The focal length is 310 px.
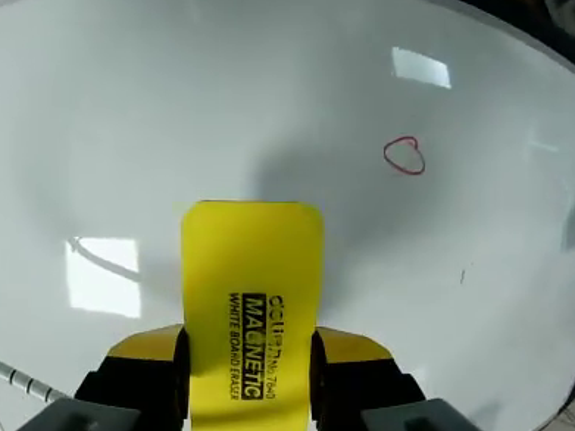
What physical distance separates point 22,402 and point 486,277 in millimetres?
431

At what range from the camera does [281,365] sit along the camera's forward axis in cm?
9.7

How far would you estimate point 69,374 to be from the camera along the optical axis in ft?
0.569

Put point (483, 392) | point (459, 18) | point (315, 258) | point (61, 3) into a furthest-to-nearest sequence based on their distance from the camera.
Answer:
point (483, 392) > point (459, 18) > point (61, 3) > point (315, 258)

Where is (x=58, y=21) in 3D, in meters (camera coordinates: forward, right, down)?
(0.149, -0.168, -0.145)

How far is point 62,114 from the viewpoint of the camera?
6.26 inches

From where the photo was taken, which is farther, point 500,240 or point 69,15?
point 500,240

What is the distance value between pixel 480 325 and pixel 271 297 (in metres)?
0.241

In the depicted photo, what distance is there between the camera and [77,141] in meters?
0.163

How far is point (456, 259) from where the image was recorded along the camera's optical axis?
0.719ft

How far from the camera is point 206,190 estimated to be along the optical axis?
0.182m

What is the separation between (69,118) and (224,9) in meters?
0.128

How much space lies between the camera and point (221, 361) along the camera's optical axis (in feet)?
0.317

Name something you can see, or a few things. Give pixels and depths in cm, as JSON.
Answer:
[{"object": "yellow eraser", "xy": [253, 264], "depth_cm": 9.9}]

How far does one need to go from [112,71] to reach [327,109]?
0.145 meters

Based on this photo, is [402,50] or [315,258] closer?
[315,258]

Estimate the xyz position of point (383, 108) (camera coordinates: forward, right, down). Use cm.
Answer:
(19.7, 6.7, -7.2)

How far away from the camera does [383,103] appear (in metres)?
0.197
